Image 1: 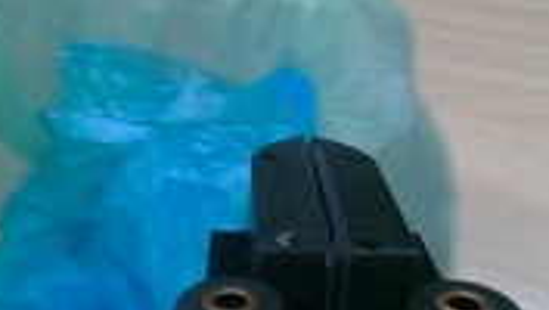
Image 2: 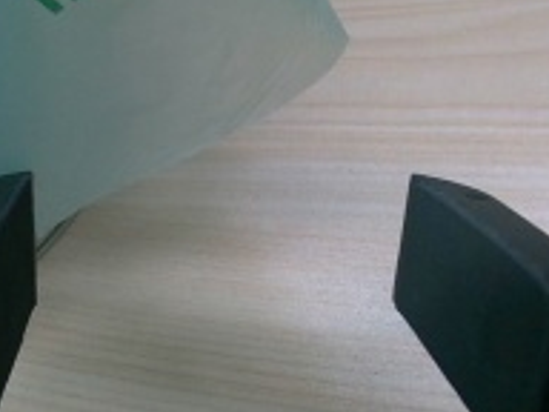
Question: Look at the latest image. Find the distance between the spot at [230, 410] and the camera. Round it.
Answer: 13 centimeters, roughly.

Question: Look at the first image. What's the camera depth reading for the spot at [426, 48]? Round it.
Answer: Around 40 centimeters.

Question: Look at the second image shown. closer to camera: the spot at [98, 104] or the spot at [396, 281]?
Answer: Should be the spot at [98, 104].

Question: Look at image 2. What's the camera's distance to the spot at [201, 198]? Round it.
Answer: Depth: 16 centimeters.

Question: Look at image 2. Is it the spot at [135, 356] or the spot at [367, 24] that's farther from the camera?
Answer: The spot at [367, 24] is more distant.

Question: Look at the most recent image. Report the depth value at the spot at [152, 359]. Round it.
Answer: The depth is 14 centimeters.

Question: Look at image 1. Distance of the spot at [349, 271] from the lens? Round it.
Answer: 8 centimeters or so.

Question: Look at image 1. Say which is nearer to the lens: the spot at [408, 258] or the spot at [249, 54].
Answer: That would be the spot at [408, 258].

